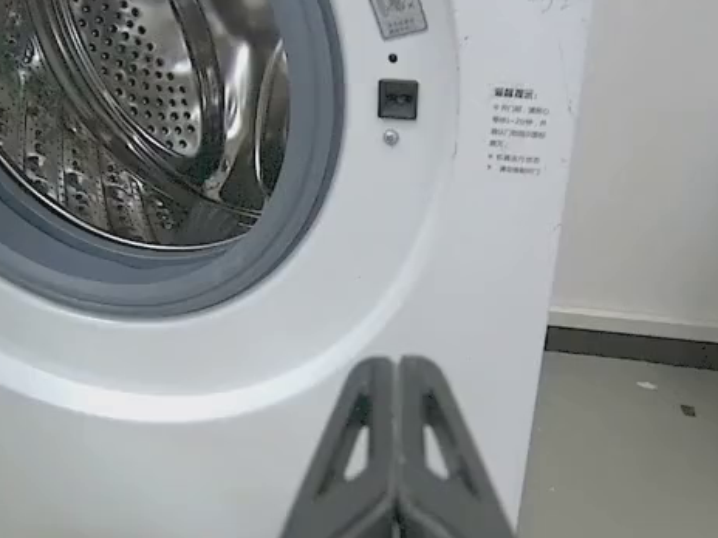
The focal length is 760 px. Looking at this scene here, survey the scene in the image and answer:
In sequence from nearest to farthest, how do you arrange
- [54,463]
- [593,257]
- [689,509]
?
[54,463]
[689,509]
[593,257]

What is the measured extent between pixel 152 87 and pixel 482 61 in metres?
0.57

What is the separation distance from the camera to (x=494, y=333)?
469 mm

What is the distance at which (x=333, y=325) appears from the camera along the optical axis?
51.2cm

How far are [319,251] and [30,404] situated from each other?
0.27 metres

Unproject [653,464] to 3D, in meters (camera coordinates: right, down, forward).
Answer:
(0.342, 0.226, 0.853)

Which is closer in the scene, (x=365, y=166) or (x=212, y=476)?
(x=365, y=166)

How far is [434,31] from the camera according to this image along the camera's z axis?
412mm

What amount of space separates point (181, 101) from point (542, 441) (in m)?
0.57

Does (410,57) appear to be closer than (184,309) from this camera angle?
Yes

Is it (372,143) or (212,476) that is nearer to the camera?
(372,143)

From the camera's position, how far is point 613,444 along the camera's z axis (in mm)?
889

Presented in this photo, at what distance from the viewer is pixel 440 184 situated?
0.45 m

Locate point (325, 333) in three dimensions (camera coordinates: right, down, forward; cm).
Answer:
(-2.2, 4.4, 51.7)

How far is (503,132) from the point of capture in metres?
0.41

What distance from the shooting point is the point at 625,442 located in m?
0.89

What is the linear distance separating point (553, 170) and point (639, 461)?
568 millimetres

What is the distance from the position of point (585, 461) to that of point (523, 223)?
52.5 cm

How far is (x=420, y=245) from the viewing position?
1.532 ft

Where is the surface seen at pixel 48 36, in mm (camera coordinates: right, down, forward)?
(-332, -250, 850)

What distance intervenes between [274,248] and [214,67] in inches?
16.45

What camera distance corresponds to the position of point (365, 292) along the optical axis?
0.49 metres

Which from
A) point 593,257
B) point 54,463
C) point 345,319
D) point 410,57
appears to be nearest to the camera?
point 410,57
